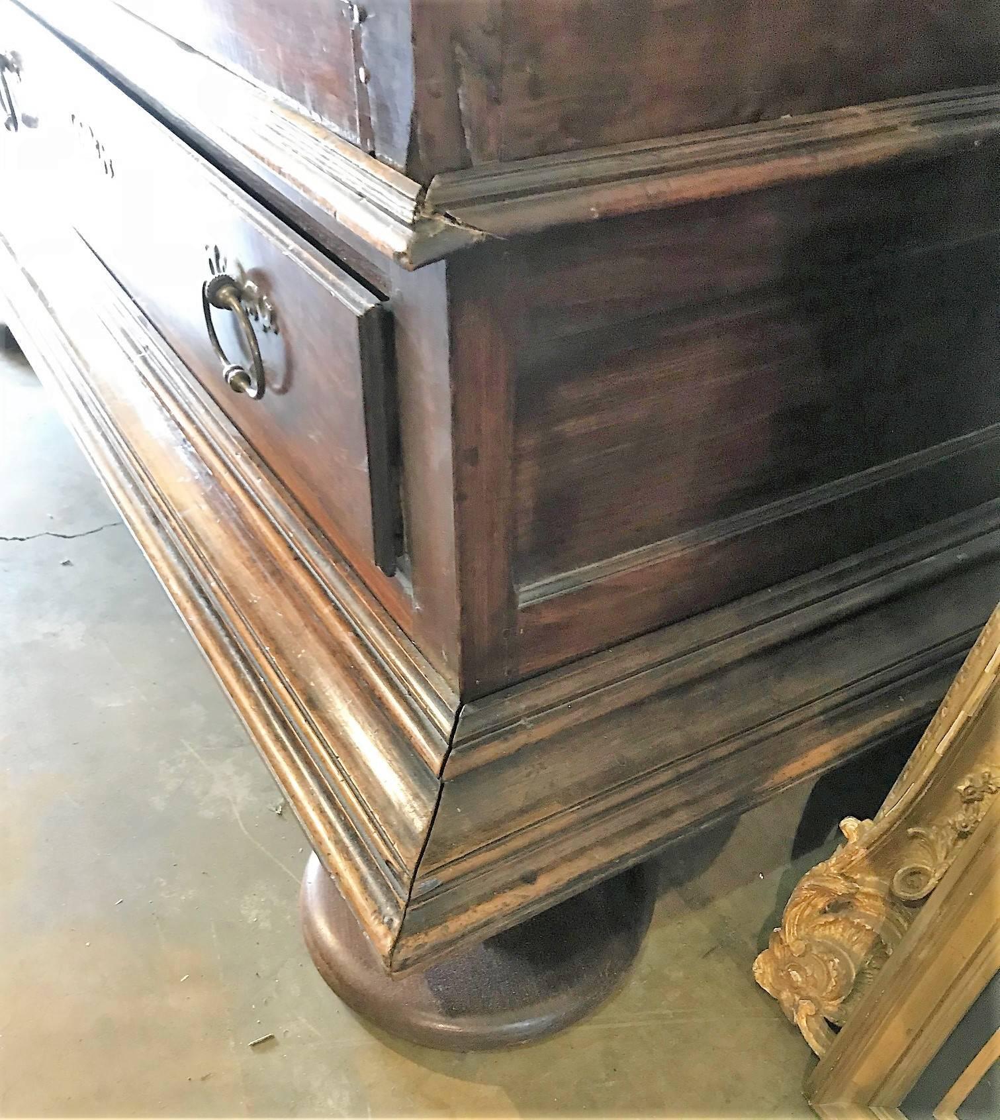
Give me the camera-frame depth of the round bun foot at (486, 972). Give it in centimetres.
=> Maybe 85.1 centimeters.
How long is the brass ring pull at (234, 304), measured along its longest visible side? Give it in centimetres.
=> I make the brass ring pull at (234, 304) about 6.7 centimeters.
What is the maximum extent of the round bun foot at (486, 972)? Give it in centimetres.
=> Somewhere around 19.4 centimeters.
